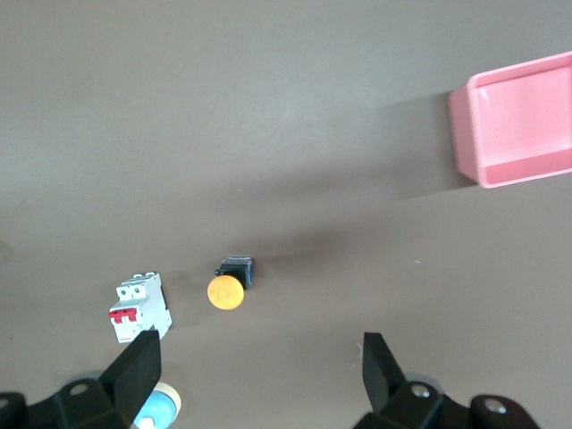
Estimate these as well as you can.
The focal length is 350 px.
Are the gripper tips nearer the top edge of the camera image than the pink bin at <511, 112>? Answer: no
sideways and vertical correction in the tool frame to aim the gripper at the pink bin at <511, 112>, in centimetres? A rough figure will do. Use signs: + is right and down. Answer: 27, -15
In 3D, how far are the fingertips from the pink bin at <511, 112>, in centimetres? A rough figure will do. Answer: 39
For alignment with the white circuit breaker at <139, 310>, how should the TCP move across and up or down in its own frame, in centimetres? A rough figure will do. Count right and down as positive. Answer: -16, 8
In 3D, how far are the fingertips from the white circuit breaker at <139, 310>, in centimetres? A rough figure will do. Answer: 29
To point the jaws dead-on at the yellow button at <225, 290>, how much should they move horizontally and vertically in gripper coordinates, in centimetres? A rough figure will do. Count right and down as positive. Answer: -5, 4
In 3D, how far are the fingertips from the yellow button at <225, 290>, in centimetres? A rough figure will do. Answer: 21
